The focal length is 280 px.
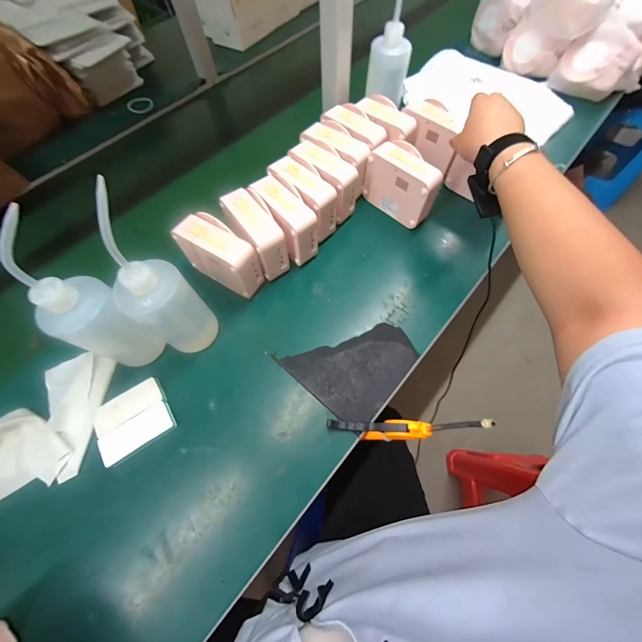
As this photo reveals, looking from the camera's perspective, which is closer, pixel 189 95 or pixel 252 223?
pixel 252 223

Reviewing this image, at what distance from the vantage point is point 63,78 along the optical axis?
1.988ft

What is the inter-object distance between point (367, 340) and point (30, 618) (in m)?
0.520

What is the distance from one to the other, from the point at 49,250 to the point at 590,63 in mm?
1226

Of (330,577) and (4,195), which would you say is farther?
(4,195)

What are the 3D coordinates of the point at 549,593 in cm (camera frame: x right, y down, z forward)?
(14.2, 17.0, 17.3)

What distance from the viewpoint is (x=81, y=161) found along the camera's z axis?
1.946 feet

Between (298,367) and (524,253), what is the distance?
0.325 meters

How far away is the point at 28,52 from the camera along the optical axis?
0.566 m

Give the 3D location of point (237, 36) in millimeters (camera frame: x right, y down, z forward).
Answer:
(-232, -788, 769)

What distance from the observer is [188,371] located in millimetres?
418

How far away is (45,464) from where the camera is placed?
0.359 m

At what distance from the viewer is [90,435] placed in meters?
0.382

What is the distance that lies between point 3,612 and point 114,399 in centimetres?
24.2

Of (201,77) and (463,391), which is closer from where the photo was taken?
(201,77)

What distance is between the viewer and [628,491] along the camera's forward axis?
17.8cm

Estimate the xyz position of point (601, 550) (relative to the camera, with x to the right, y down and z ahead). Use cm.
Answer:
(16.9, 13.8, 16.8)

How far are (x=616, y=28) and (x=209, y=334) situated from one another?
1055mm

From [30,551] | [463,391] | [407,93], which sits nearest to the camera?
[30,551]

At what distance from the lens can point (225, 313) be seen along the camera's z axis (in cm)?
45.4

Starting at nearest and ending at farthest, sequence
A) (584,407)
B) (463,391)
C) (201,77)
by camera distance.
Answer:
1. (584,407)
2. (201,77)
3. (463,391)

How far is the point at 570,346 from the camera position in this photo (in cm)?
28.0

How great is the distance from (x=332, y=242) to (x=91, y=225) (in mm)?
563
